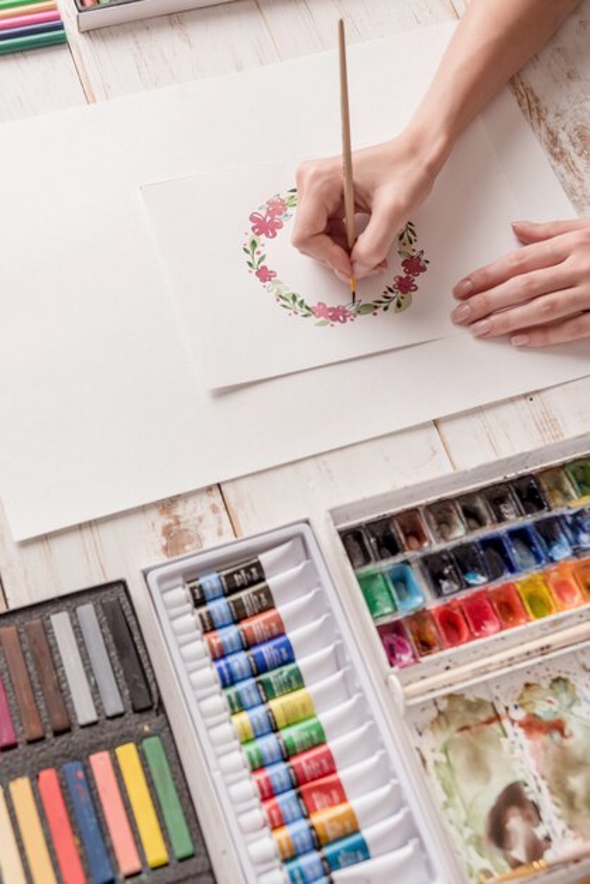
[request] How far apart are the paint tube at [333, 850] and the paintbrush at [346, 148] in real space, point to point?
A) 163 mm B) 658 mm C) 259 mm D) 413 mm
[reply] D)
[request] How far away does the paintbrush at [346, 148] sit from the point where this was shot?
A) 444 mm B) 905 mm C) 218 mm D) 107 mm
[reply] B)
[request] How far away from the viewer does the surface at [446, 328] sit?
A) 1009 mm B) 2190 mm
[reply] A)
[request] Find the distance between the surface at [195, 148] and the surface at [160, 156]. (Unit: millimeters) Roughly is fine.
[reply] 25 mm
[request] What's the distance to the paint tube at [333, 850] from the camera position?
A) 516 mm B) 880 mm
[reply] B)
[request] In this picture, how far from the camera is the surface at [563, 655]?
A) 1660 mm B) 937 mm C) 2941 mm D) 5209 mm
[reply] B)
